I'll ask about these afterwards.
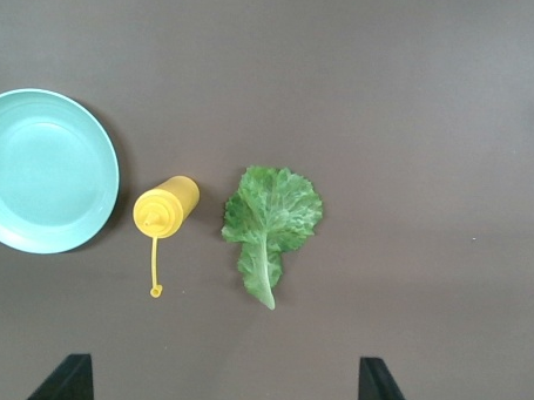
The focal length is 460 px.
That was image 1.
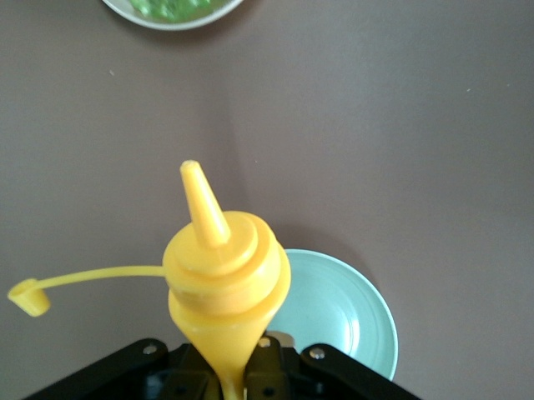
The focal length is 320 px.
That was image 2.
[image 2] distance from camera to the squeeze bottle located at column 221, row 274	0.10 m
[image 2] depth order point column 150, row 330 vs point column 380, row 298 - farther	point column 150, row 330
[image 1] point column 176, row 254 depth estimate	0.58 m
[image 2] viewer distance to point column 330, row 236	0.33 m
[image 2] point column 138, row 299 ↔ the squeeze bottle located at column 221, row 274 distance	0.31 m
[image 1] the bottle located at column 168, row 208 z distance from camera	0.42 m
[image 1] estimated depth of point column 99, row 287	0.59 m
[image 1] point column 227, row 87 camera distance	0.55 m
